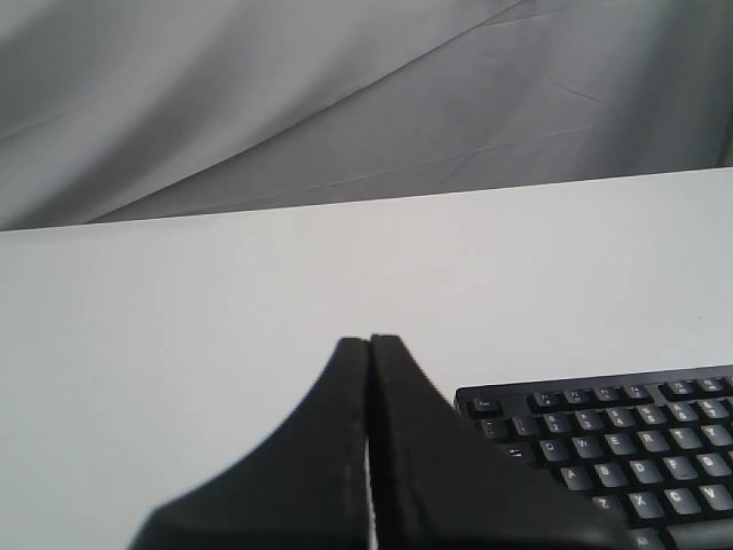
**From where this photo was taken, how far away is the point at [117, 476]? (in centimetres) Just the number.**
34.0

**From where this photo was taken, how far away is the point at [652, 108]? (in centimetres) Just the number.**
104.1

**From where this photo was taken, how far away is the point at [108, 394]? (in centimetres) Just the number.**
40.0

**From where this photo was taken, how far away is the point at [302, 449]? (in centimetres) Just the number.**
7.1

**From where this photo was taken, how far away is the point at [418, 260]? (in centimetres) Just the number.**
52.8

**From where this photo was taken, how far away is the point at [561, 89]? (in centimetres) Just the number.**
101.8

